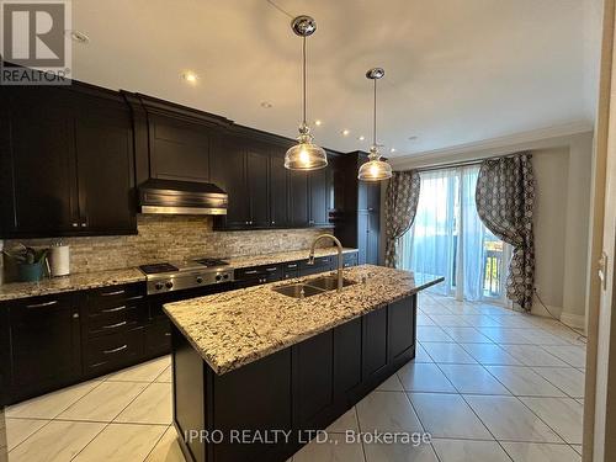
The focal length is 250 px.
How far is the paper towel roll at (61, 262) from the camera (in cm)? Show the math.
Edges: (59, 244), (60, 276)
True size ~ 30.1 cm
Apparent size = sqrt((60 - 59)**2 + (276 - 244)**2) = 32 px
Distance from the camera = focal length * true size / apparent size = 250 * 30.1 / 32 = 235.2 cm
